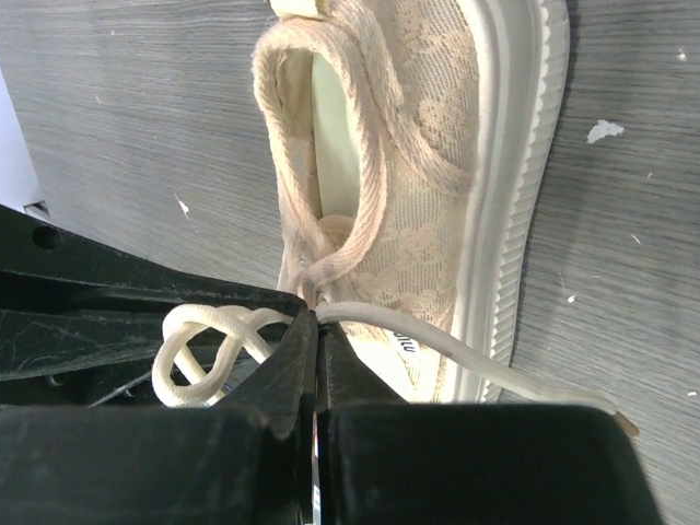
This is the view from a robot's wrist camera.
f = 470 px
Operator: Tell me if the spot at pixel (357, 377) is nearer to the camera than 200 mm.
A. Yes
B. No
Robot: A
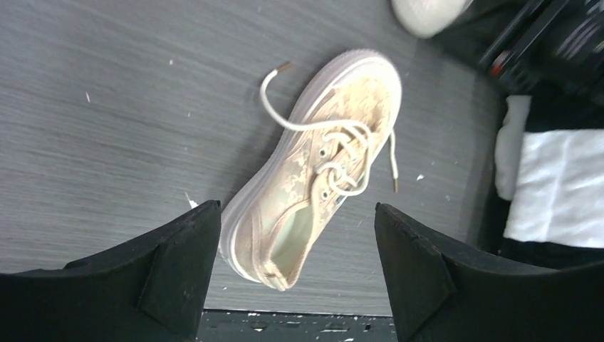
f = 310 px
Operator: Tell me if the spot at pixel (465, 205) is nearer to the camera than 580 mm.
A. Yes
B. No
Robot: A
